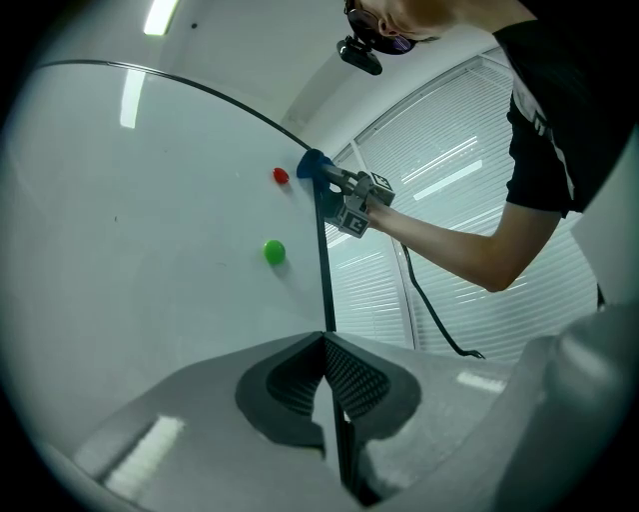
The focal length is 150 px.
Operator: Tell me which of the spot at pixel <366, 258> and the spot at pixel <449, 312> sits nearer to the lens.
Robot: the spot at pixel <449, 312>
Operator: depth from camera for the spot at pixel <419, 309>
Use mm. A rough figure will do.
Robot: 516 mm
Operator: Which is nearer in depth, the spot at pixel <303, 135> or the spot at pixel <290, 301>?
Robot: the spot at pixel <290, 301>
Operator: am i right that the spot at pixel <311, 282> is further from camera than the spot at pixel <319, 238>
True or false?
Robot: false
Operator: Could you work out the distance between the spot at pixel <319, 238> and the spot at pixel <303, 135>, in mm? A rough figure will do.
Robot: 1888 mm
